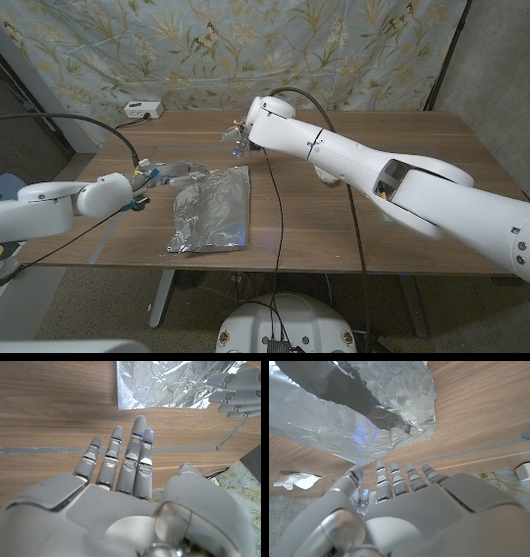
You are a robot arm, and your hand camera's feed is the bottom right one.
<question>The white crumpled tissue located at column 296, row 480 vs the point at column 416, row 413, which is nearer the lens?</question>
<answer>It looks like the point at column 416, row 413 is nearer.</answer>
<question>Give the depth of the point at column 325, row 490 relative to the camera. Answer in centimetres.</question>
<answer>Depth: 68 centimetres.</answer>
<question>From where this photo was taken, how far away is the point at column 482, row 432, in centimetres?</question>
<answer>Looks like 26 centimetres.</answer>
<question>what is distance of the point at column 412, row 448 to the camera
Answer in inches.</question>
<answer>It's 12 inches away.</answer>
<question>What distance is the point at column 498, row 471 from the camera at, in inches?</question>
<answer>Approximately 21 inches.</answer>
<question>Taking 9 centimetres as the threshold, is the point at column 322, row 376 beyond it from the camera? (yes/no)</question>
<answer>yes</answer>
